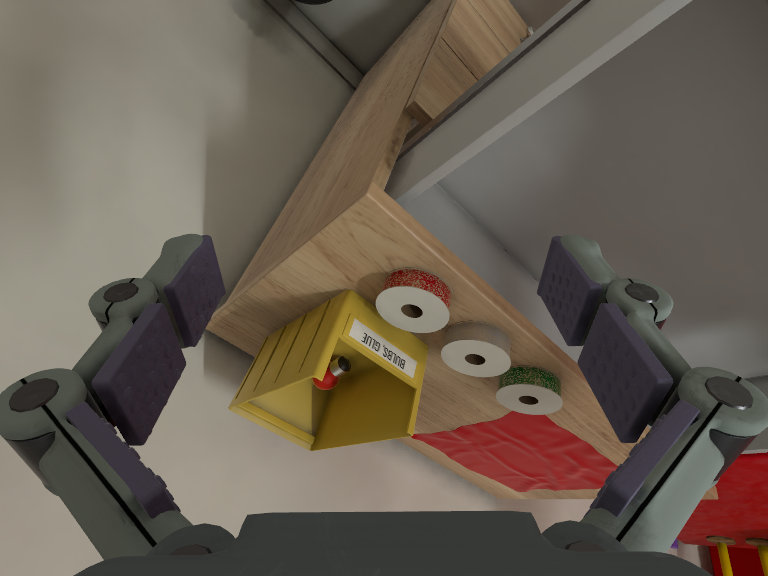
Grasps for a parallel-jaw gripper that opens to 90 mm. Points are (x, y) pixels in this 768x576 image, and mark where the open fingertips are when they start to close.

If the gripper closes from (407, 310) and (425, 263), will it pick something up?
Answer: No

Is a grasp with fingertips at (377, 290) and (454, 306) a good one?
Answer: Yes

